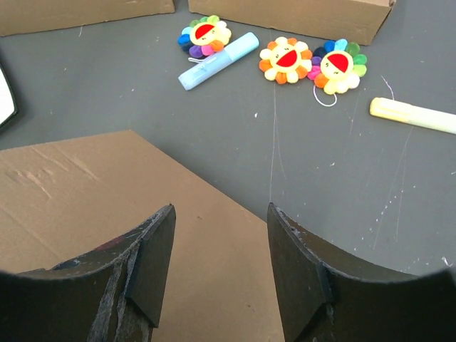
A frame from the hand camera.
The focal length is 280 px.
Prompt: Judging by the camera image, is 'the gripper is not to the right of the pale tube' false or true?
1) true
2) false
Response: 1

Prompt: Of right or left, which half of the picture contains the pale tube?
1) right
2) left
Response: 1

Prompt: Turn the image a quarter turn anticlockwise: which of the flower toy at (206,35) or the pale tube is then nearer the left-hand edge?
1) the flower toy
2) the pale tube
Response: 1

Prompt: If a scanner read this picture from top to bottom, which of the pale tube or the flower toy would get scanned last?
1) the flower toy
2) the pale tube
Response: 2

